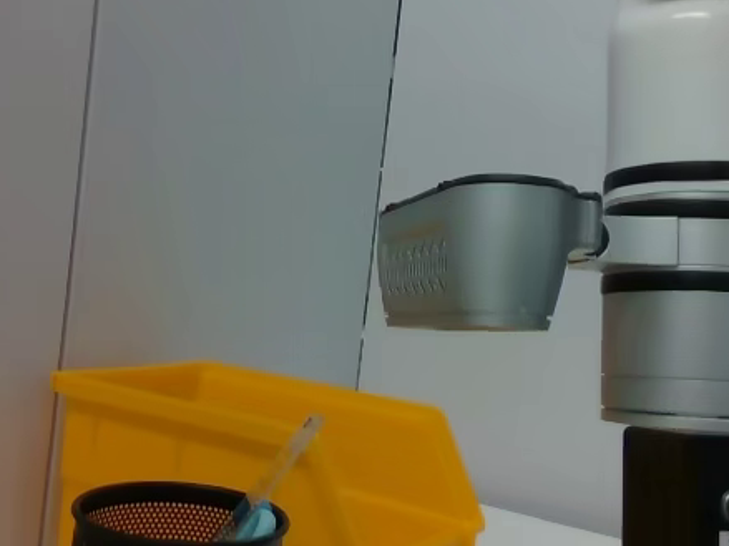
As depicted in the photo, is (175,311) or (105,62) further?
(175,311)

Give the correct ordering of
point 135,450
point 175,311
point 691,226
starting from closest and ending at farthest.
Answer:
point 691,226
point 135,450
point 175,311

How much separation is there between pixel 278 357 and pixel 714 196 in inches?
20.42

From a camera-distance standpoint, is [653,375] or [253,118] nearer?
[653,375]

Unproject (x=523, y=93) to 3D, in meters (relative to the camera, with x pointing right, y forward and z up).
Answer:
(0.142, 0.913, 0.161)

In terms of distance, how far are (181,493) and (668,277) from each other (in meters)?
0.22

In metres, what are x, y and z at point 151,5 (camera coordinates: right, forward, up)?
(-0.137, 0.647, 0.173)

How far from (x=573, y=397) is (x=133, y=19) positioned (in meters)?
0.49

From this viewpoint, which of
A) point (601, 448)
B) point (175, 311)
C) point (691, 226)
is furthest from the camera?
point (601, 448)

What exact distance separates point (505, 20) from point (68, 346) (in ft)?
1.68

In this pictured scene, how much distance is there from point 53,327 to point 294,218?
0.28 m

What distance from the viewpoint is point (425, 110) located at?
951 mm

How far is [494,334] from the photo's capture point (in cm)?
92.2

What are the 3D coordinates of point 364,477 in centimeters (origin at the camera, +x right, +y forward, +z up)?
(0.0, 62.6, -12.6)

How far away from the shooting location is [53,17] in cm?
57.4

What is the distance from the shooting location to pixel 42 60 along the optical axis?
0.57 metres

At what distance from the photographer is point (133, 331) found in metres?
0.67

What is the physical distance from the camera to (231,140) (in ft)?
2.44

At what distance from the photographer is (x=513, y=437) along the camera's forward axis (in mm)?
911

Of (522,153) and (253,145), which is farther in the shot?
(522,153)

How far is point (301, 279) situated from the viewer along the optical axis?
2.815ft

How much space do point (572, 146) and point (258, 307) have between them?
1.030ft

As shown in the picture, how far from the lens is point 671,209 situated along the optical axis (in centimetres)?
37.5
